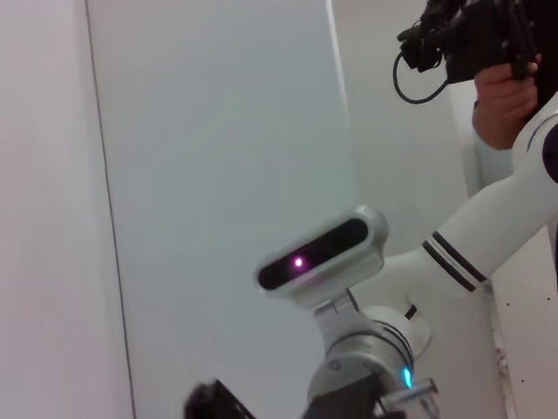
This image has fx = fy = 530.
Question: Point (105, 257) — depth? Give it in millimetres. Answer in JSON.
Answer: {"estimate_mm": 830}

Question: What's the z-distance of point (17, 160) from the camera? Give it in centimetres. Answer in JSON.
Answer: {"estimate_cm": 65.7}

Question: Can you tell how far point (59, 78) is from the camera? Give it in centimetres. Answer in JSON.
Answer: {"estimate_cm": 78.9}

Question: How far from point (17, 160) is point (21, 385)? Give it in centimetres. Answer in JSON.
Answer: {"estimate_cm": 26.6}

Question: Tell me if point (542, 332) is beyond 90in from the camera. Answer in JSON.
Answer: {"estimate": false}

